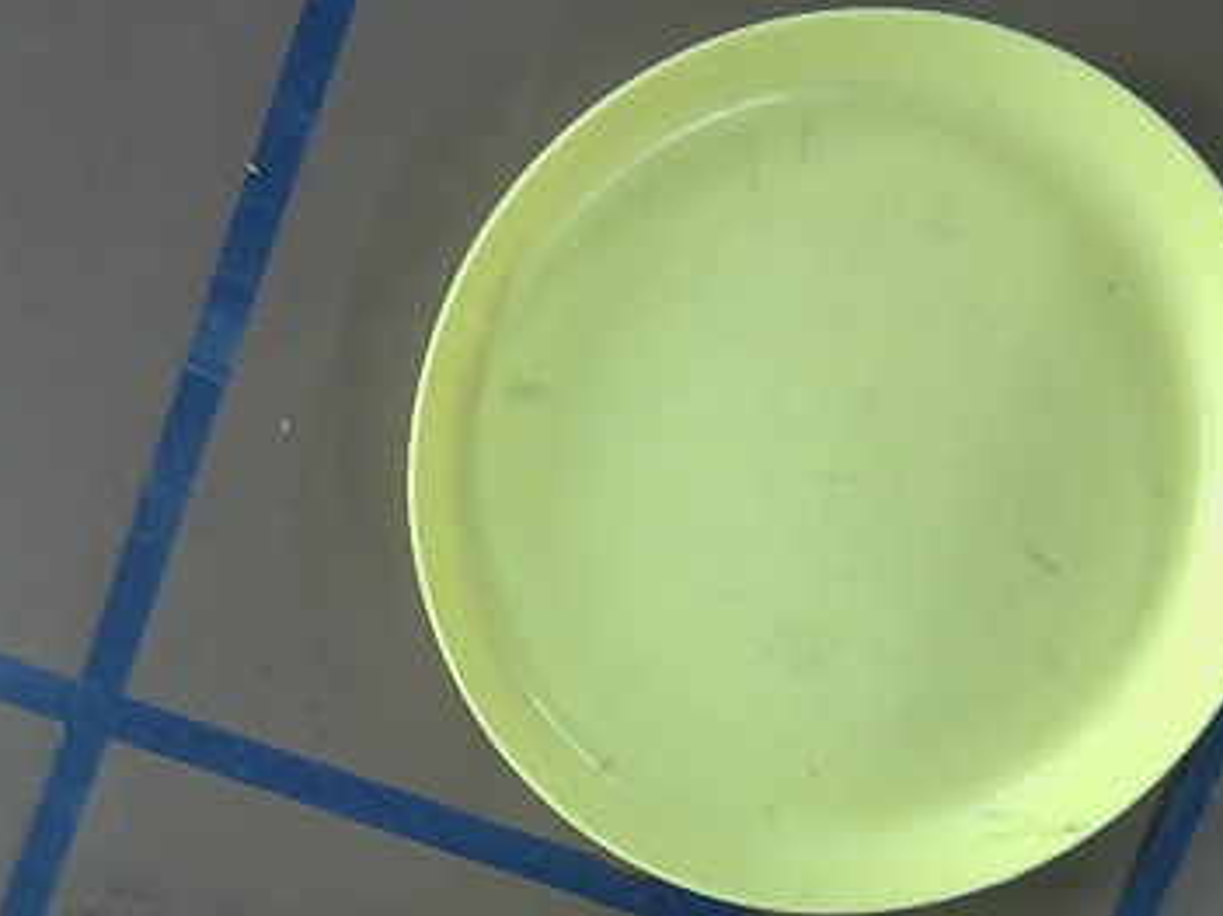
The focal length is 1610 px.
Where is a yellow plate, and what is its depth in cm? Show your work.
Position in the image: (855, 430)
Opposite edges: (853, 12), (853, 910)
Span in the image = 910 − 12 = 898 px
Real span ≈ 18.3 cm
Depth = focal length × real span / span in the image = 1610 × 18.3 / 898 = 32.8 cm
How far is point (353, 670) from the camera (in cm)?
35.0
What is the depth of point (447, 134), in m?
0.33
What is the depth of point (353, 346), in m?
0.34
